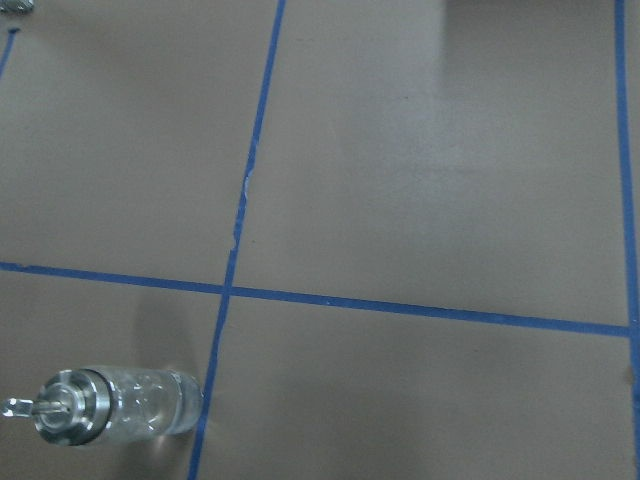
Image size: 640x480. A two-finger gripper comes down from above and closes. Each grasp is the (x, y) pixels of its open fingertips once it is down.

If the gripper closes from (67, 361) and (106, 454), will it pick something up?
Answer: Yes

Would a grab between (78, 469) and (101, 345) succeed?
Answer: Yes

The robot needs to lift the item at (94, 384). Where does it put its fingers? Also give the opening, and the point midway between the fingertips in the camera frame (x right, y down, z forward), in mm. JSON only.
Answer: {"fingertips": [[85, 462], [91, 351]], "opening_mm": 77, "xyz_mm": [-170, 122, 338]}

